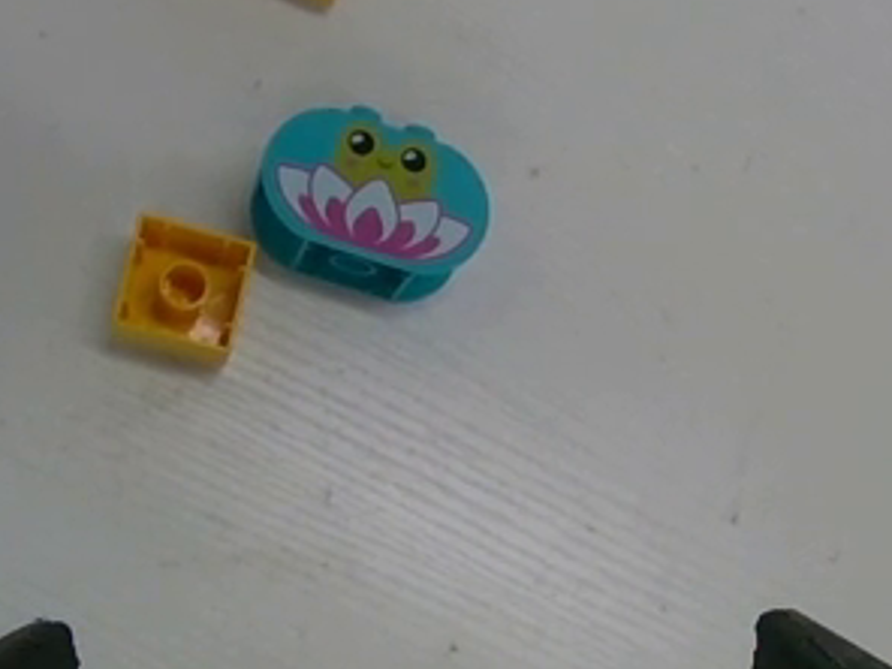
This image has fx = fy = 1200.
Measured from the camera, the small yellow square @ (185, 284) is 321 millimeters away.
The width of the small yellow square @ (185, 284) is 32 millimeters.
